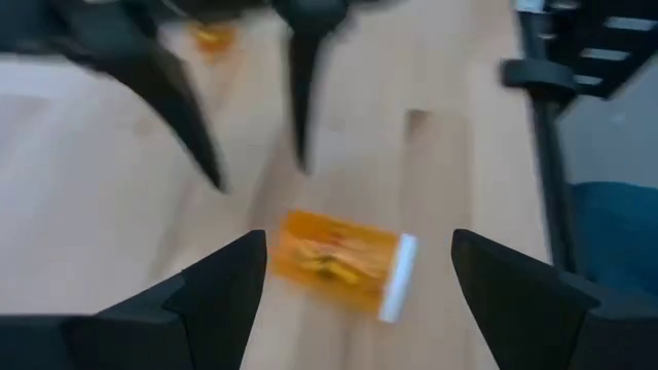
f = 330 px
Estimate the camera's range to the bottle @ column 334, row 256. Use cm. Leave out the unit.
19.4
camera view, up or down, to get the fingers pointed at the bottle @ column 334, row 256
down
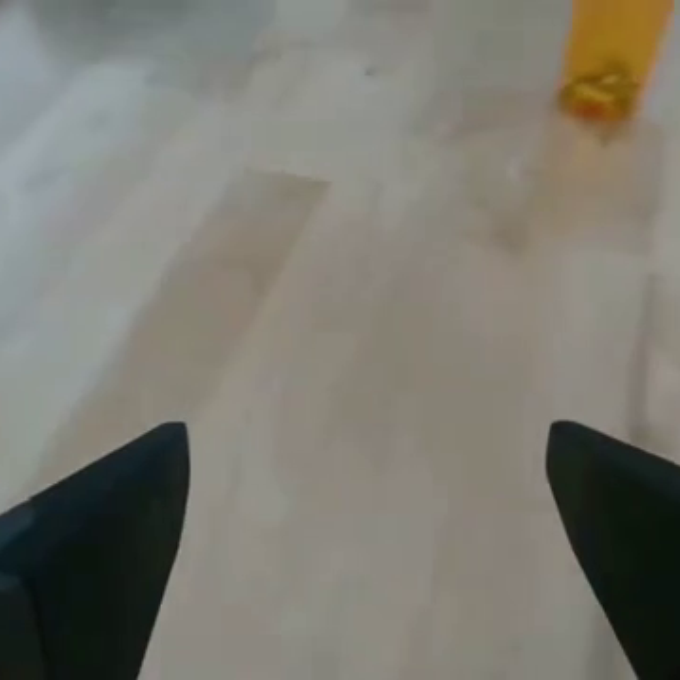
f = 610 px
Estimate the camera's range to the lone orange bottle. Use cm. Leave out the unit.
26.7
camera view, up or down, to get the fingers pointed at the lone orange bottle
up
